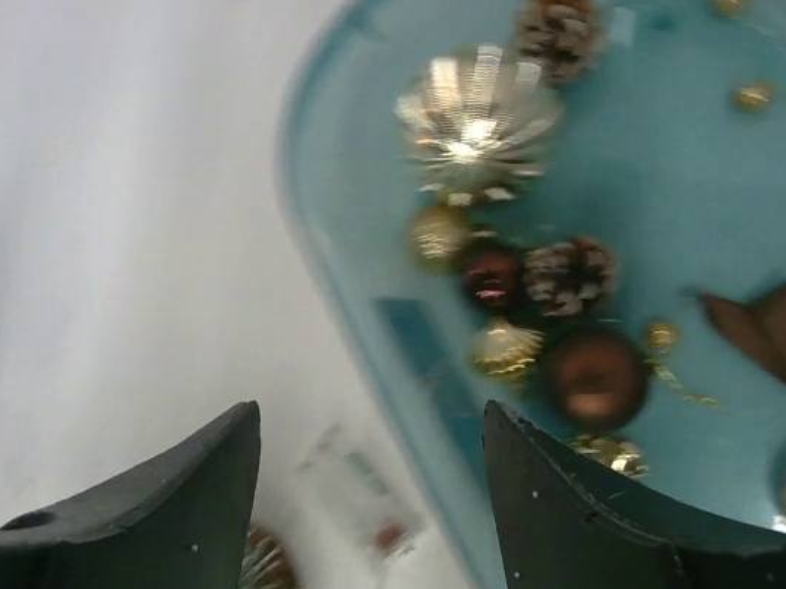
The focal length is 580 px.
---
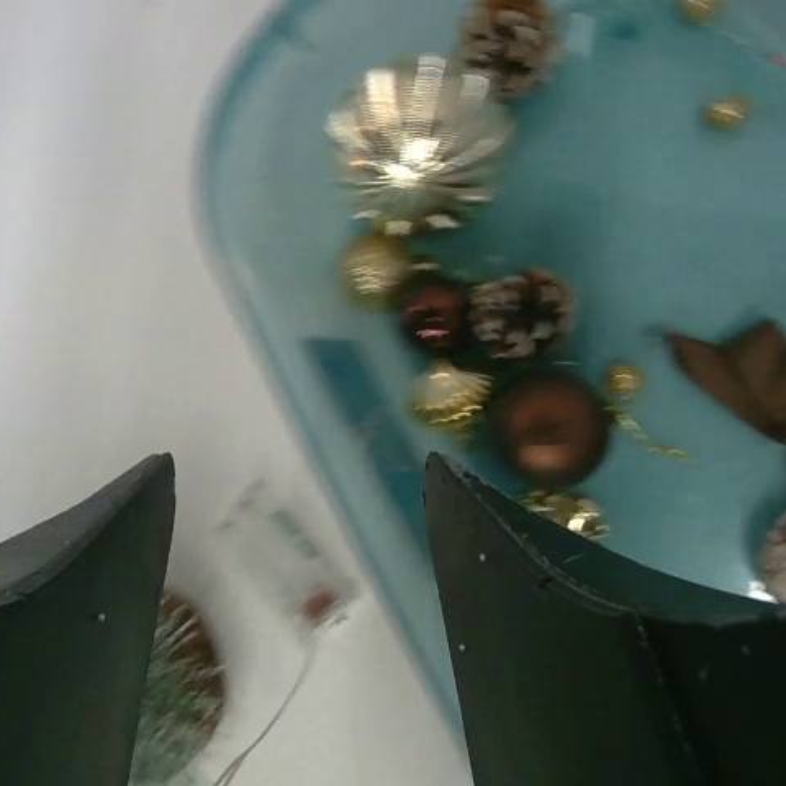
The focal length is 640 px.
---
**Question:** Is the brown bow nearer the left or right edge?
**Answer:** Right

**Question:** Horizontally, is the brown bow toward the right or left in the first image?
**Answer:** Right

